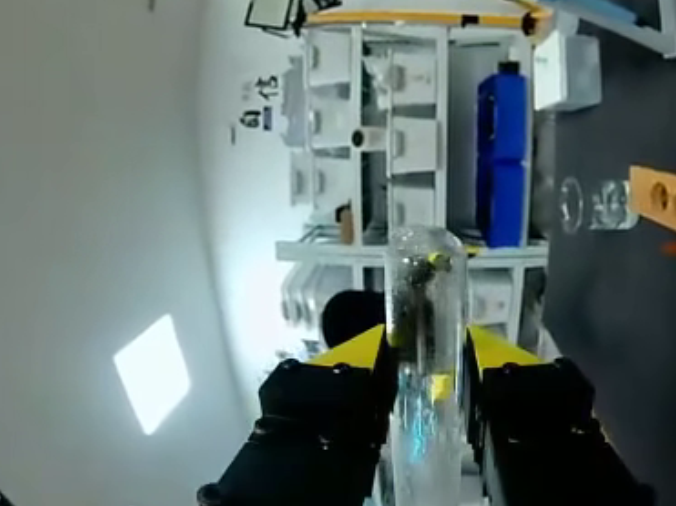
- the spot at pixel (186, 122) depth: 243.3cm.
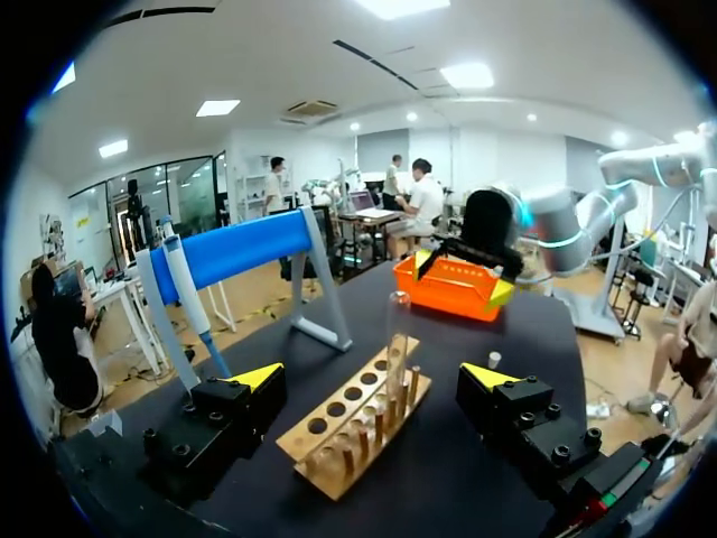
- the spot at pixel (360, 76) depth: 229.0cm.
